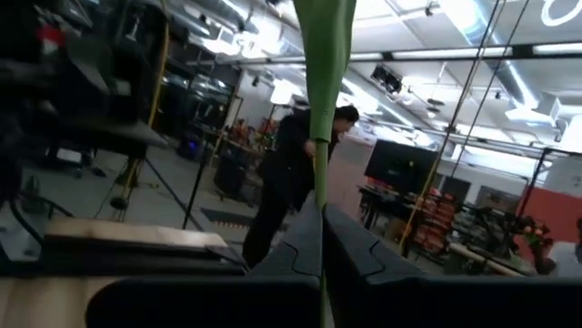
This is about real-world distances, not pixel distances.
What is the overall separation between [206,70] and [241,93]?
621 millimetres

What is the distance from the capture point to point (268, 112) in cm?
461.6

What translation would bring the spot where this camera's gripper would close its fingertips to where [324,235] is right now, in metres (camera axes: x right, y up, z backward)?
(-0.002, -0.002, 0.023)

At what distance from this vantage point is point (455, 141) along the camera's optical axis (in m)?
4.418

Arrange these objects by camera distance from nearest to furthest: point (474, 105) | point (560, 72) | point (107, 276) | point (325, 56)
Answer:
point (325, 56) < point (107, 276) < point (560, 72) < point (474, 105)

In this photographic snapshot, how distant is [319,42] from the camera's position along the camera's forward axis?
0.107m

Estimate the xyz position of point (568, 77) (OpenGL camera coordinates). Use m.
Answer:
(3.105, 0.980, -3.294)

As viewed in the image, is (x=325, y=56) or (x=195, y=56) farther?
(x=195, y=56)

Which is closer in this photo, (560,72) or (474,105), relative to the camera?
(560,72)

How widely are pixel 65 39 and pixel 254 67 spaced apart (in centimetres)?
467.7

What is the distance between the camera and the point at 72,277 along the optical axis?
35.6cm

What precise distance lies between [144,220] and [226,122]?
2.286 metres

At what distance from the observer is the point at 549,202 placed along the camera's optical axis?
9.730 feet

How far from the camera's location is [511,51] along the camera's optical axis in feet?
7.215

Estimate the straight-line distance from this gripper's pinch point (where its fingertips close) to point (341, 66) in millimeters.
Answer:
55

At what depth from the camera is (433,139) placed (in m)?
4.545

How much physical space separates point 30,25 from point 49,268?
287 millimetres

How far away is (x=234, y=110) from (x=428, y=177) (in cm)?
313.2

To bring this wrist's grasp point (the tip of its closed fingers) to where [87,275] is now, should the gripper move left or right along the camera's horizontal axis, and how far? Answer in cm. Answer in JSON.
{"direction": "left", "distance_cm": 27.2}

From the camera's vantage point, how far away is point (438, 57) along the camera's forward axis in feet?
9.040

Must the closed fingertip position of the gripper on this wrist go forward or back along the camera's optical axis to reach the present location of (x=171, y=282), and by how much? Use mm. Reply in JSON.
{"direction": "back", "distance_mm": 74}

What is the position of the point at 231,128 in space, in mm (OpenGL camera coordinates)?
(-953, 550, -4518)

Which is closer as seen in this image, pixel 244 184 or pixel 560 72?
pixel 560 72

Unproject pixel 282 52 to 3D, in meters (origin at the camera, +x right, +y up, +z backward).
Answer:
(-0.172, 1.719, -4.500)

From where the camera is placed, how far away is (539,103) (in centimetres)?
363.2

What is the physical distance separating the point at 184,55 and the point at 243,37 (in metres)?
0.931

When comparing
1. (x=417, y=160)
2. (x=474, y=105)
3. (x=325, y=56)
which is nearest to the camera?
(x=325, y=56)
